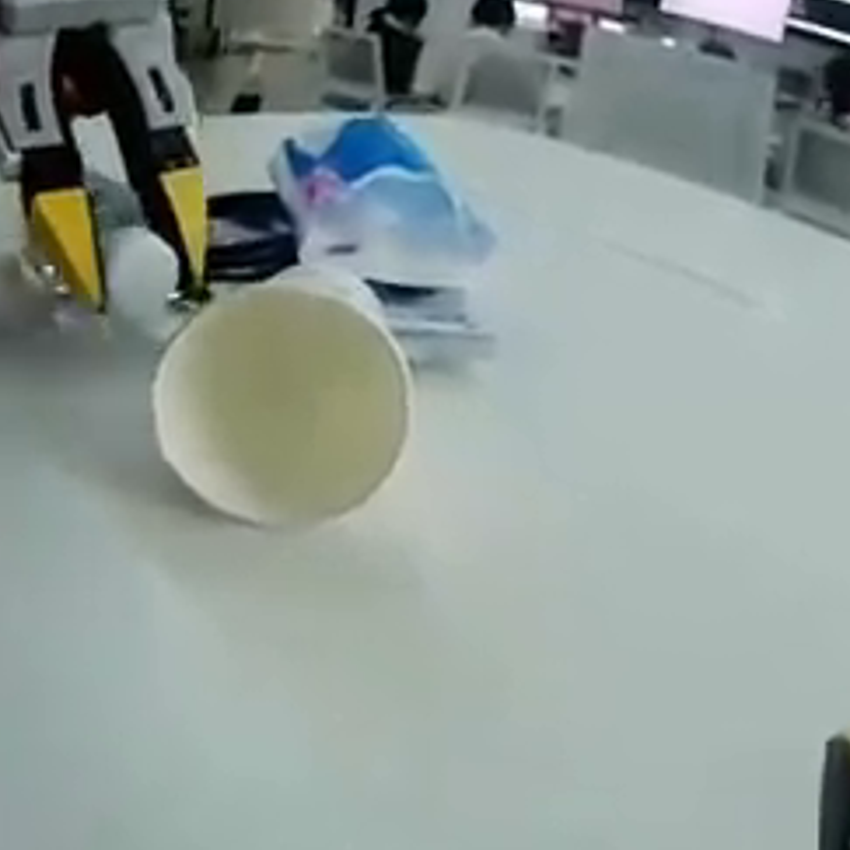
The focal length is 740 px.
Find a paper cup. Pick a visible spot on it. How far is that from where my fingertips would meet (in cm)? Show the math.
Where the fingertips would meet: pixel (442, 727), depth ≈ 12.8 cm
Paper cup: pixel (281, 390), depth ≈ 20.3 cm
Forward = object depth - fingertip depth = 20.3 - 12.8 = 7.5 cm
Right of the fingertips ≈ -3.9 cm
Down from the fingertips ≈ -6.5 cm
Total distance = √(forward² + right² + down²) = √(7.5² + (-3.9)² + (-6.5)²) = 10.7 cm
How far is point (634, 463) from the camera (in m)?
0.290
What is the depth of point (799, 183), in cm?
222.0
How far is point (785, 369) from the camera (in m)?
0.410
